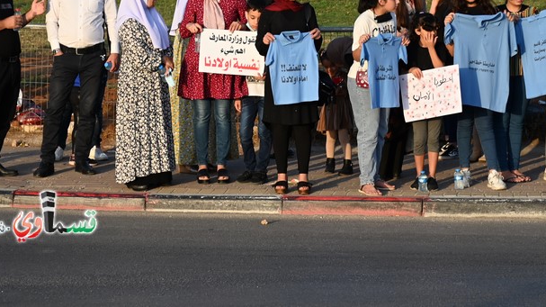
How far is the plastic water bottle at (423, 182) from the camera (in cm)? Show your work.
Edges: (422, 170), (423, 192)
Real size ≈ 18.0 cm
Apparent size = √((423 − 422)² + (192 − 170)²) = 22 px
Focal length ≈ 2240 px
Depth = focal length × real size ÷ apparent size = 2240 × 18.0 ÷ 22 = 1832.7 cm
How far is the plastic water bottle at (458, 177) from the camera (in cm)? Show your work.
Edges: (458, 168), (459, 190)
Real size ≈ 18.1 cm
Apparent size = √((459 − 458)² + (190 − 168)²) = 22 px
Depth = focal length × real size ÷ apparent size = 2240 × 18.1 ÷ 22 = 1842.9 cm
